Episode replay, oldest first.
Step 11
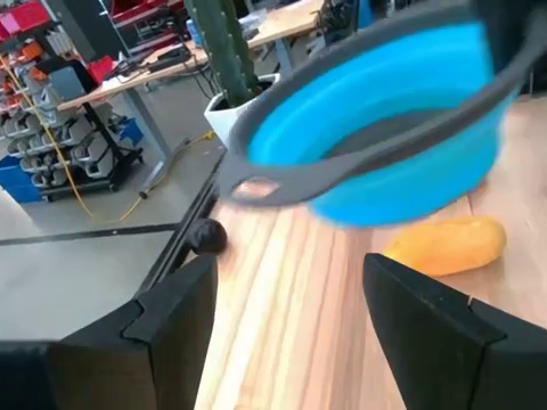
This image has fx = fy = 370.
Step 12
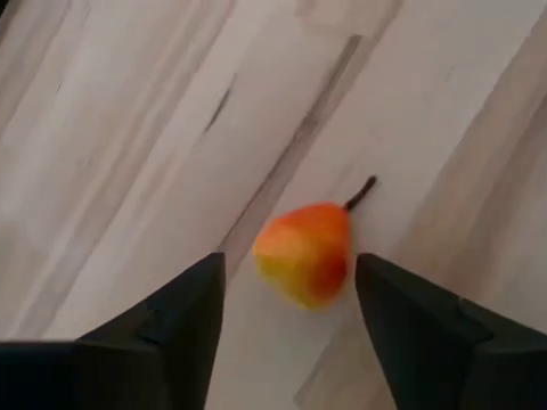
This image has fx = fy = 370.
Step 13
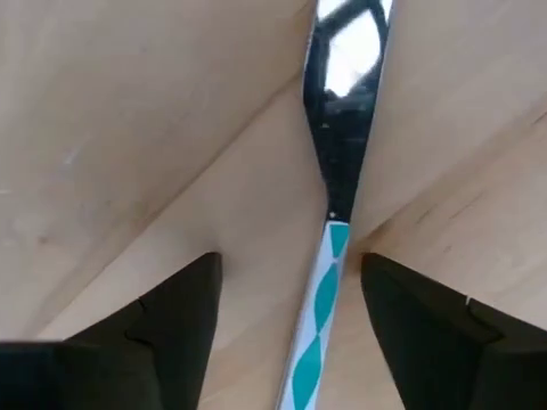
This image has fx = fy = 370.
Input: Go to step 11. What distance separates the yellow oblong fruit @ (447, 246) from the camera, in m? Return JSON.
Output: {"result_m": 0.355}
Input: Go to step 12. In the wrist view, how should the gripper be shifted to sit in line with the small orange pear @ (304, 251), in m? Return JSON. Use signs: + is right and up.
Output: {"right_m": 0.004, "up_m": 0.005}
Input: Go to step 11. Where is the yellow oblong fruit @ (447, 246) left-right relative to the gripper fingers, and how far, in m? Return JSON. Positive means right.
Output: {"right_m": 0.171}
